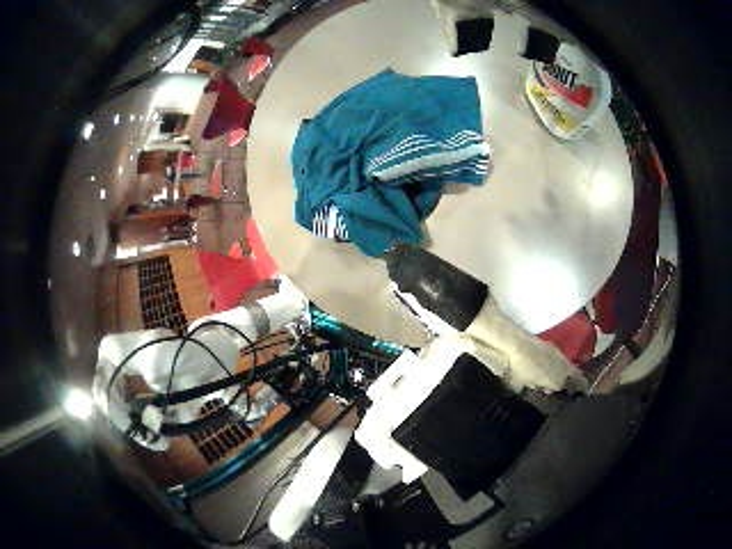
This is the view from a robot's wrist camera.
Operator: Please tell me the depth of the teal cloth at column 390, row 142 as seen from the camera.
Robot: 185 millimetres
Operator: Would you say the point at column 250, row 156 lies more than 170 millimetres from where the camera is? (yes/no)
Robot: yes
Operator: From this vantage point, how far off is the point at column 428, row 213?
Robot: 230 millimetres
